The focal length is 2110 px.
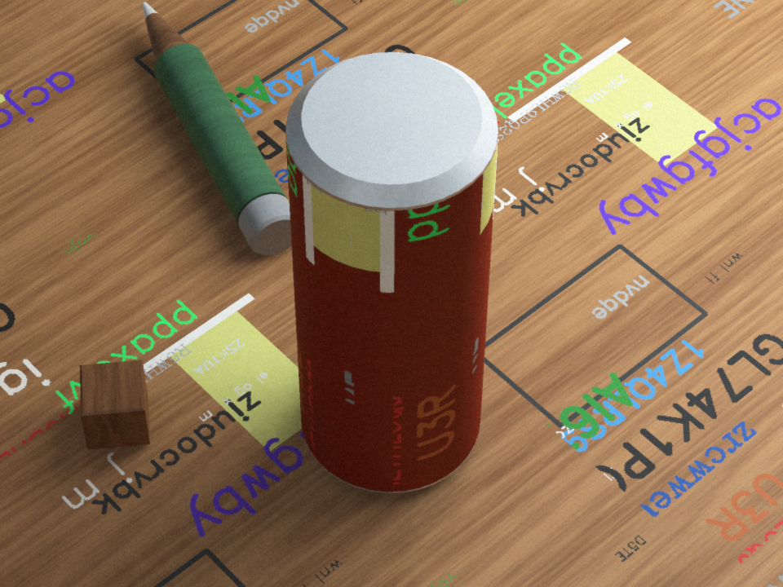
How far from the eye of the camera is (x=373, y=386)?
0.568 meters

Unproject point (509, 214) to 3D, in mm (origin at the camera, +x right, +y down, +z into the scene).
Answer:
(38, -25, 679)

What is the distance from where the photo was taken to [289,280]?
0.662m

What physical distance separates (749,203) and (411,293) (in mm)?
186

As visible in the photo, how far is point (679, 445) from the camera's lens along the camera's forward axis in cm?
62.4

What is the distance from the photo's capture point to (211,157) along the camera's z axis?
0.676m

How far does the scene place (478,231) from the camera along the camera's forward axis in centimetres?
53.4

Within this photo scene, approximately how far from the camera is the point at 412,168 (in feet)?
1.680

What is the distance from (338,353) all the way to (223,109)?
0.150m

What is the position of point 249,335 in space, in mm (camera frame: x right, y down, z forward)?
(-44, 13, 649)

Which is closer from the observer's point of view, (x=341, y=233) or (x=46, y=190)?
(x=341, y=233)

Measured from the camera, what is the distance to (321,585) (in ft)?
1.947

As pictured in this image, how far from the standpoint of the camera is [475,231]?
0.533 m

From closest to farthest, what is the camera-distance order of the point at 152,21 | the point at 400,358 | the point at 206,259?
the point at 400,358, the point at 206,259, the point at 152,21

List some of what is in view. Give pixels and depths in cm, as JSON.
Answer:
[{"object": "cube", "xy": [114, 404], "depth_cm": 61.0}, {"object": "marker", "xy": [220, 139], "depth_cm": 67.6}]

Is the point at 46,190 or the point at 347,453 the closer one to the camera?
the point at 347,453

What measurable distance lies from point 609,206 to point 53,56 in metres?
0.198

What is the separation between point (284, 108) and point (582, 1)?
0.116m
